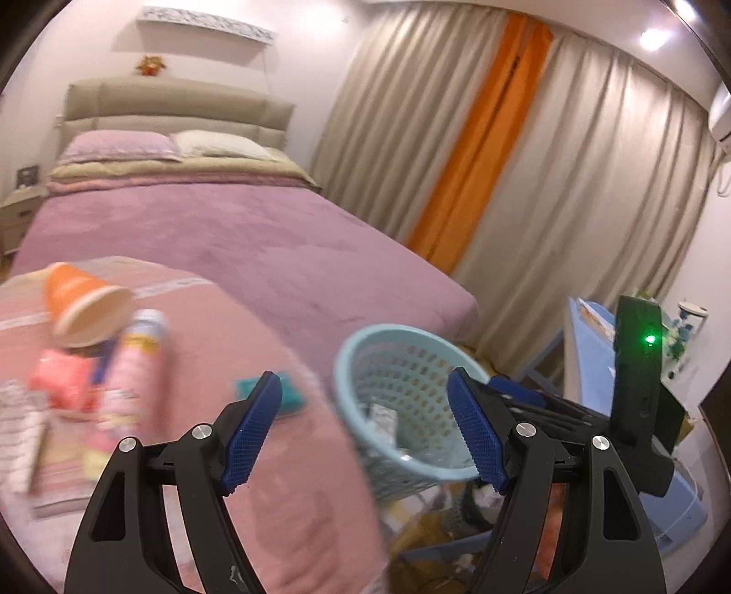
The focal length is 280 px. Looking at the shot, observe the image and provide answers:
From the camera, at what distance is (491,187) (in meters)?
1.61

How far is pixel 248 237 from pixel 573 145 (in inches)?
72.77

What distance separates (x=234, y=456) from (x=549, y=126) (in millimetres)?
2021

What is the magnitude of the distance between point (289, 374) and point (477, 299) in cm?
173.0

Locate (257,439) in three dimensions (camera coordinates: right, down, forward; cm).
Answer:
(-3.8, 4.7, 8.5)

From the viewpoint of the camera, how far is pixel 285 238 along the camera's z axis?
1.01 meters

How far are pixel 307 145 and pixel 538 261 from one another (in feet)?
7.42

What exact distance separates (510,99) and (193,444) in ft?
7.05

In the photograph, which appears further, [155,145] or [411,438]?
[155,145]

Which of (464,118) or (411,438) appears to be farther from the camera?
(464,118)

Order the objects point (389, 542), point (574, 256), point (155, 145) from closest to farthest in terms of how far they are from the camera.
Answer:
point (389, 542)
point (155, 145)
point (574, 256)

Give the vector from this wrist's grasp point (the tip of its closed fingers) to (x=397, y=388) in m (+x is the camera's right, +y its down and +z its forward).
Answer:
(0.062, 0.126, 0.387)

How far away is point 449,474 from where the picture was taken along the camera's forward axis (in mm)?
252

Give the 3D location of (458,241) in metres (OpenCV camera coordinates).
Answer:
(0.630, -0.424, 1.809)

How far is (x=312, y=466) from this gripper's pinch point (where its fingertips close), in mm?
134

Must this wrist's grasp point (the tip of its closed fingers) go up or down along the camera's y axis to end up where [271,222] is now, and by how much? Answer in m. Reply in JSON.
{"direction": "up", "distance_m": 0.373}

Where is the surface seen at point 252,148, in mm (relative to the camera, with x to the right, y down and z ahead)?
(-733, -1005, 1525)

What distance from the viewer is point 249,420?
3.22 inches

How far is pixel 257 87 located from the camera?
5.511 ft

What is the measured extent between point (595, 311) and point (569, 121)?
1.20 m

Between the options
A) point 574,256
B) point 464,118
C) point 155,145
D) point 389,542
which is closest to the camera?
point 389,542

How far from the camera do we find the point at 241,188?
1387 mm

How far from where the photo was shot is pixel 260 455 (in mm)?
194

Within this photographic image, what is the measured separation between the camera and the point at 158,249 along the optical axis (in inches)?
25.81

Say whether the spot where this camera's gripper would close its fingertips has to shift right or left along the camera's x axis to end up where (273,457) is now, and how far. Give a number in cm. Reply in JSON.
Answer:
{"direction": "left", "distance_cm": 7.5}

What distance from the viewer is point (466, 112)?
59.82 inches

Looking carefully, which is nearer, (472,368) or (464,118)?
(472,368)
